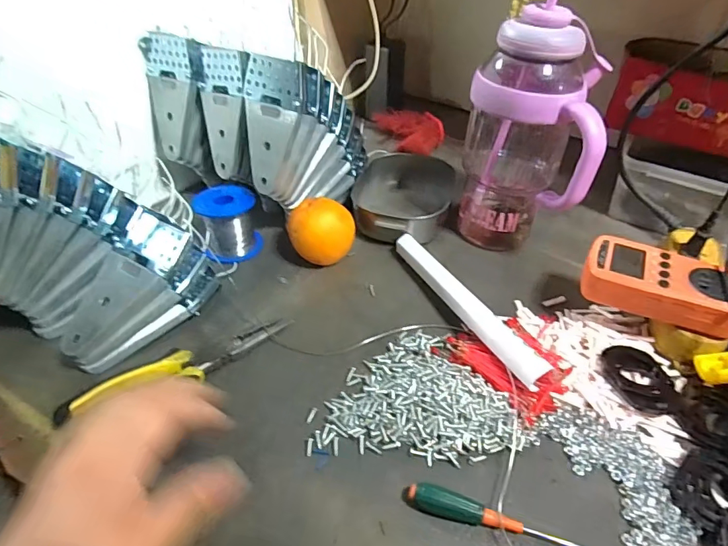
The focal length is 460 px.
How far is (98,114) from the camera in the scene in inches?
20.19

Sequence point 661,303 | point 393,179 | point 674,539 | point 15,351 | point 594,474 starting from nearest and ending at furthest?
1. point 674,539
2. point 594,474
3. point 661,303
4. point 15,351
5. point 393,179

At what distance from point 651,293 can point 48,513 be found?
1.426ft

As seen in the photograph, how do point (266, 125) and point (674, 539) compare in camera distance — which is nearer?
point (674, 539)

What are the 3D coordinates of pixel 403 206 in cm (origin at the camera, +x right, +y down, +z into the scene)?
(5.2, -8.8, 60.2)

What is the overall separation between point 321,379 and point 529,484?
0.598 ft

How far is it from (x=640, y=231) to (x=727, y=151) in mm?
128

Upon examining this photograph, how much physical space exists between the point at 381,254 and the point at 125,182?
1.072 feet

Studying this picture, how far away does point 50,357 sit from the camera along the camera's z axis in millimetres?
424

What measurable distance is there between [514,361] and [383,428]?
0.383 ft

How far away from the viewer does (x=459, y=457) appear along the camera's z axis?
33.9cm

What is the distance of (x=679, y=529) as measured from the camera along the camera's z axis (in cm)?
29.6

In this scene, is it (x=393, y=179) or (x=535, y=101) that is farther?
(x=393, y=179)

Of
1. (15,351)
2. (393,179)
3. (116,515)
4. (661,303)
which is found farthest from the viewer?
(393,179)

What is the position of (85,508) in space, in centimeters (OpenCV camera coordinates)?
(-13.2, 11.2, 22.3)

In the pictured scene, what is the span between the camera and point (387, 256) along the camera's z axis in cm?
51.8

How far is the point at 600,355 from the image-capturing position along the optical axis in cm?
39.1

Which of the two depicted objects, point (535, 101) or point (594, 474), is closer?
point (594, 474)

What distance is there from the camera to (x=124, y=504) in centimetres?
23.0

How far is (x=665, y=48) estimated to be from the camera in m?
0.567

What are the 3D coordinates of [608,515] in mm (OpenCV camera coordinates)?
(169, 168, 307)

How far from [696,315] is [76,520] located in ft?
1.458

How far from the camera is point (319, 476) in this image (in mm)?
333
